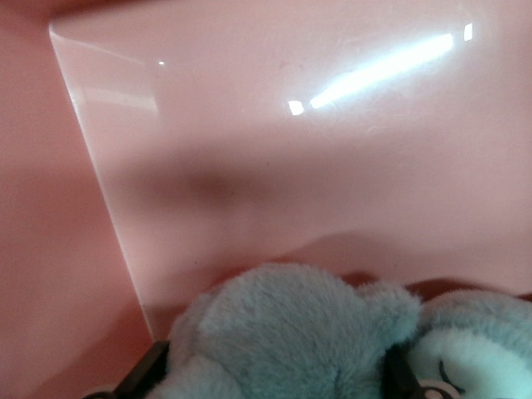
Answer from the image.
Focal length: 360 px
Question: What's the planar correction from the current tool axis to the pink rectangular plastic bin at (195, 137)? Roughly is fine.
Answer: left by 0.03 m / up by 0.09 m

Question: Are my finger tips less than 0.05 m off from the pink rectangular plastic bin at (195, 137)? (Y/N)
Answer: N

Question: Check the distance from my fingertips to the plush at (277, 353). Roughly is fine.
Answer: 0.04 m

